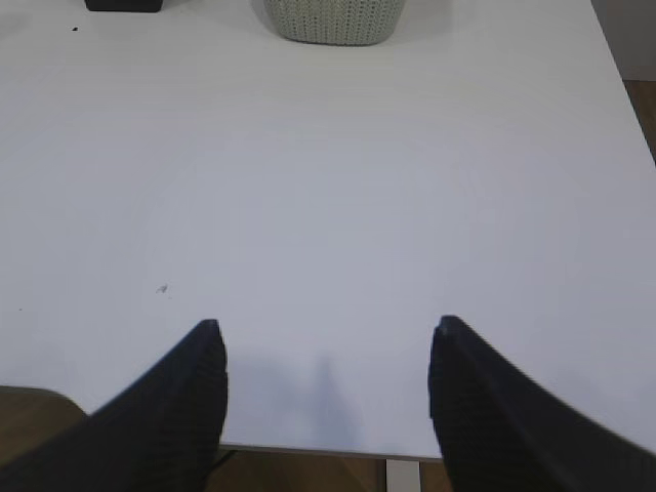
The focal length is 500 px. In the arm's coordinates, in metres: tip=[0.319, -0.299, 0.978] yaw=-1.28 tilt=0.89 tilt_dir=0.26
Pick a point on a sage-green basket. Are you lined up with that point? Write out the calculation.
Sage-green basket: pixel (333, 21)
Spot straight below the gripper: (307, 423)
Offset right in the picture ≈ 0.022 m
Offset up in the picture ≈ 0.350 m
Picture right, in the arm's axes = (cos(yaw), sin(yaw)) = (cos(-1.28), sin(-1.28)) = (0.287, -0.958)
Picture up, in the arm's axes = (-sin(yaw), cos(yaw)) = (0.958, 0.287)
Move = offset right × picture right + offset up × picture up = 0.022 × (0.287, -0.958) + 0.350 × (0.958, 0.287) = (0.342, 0.079) m
Goal = tip + move = (0.319, -0.299) + (0.342, 0.079) = (0.661, -0.220) m
Distance to move = √(0.342² + 0.079²) = 0.351 m
Lined up (within 0.02 m)? 0.351 ≥ 0.02, so no
